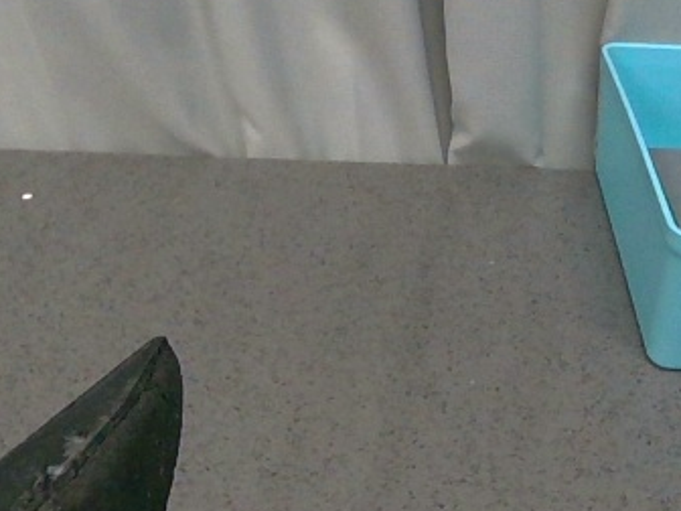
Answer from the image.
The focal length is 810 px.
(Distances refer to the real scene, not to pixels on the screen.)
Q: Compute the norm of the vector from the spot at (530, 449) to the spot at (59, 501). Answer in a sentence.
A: That's roughly 36.8 centimeters.
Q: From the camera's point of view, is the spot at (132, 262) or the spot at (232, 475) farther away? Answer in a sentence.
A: The spot at (132, 262) is the farther one.
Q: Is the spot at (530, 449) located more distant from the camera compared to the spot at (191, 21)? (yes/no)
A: No
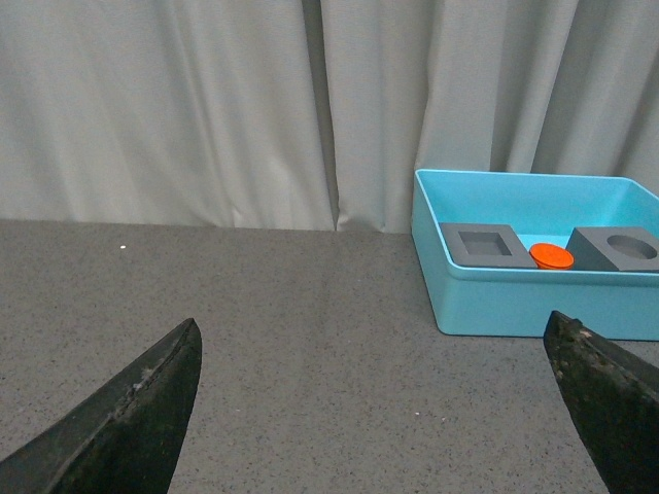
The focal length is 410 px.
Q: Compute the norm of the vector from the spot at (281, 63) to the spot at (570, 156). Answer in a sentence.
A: That's roughly 43.2 centimeters.
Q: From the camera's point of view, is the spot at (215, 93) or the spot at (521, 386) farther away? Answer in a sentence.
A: The spot at (215, 93) is the farther one.
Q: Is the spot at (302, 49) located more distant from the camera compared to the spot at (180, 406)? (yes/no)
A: Yes
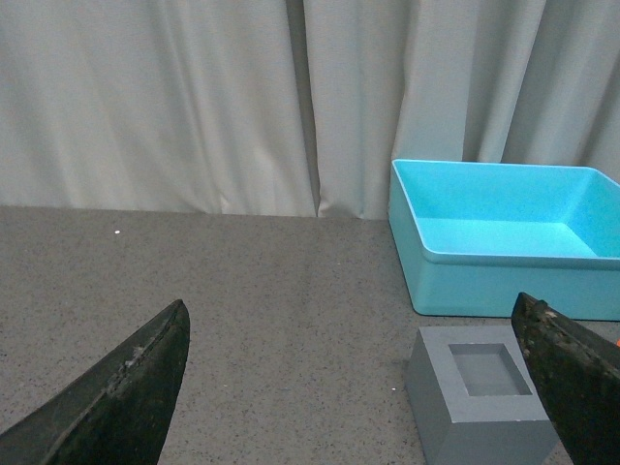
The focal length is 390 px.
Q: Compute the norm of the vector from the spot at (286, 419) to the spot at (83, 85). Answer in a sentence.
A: That's roughly 52.7 centimeters.
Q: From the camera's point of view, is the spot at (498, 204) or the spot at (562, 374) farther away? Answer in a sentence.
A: The spot at (498, 204) is the farther one.
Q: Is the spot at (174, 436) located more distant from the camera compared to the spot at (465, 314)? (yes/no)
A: No
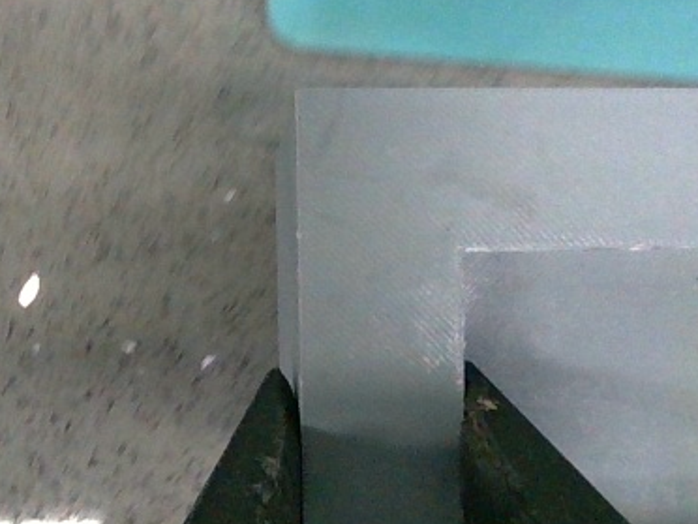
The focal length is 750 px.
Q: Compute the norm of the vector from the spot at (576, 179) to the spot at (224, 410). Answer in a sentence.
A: That's roughly 15.4 centimeters.
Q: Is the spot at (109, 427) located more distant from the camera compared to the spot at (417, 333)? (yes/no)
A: Yes
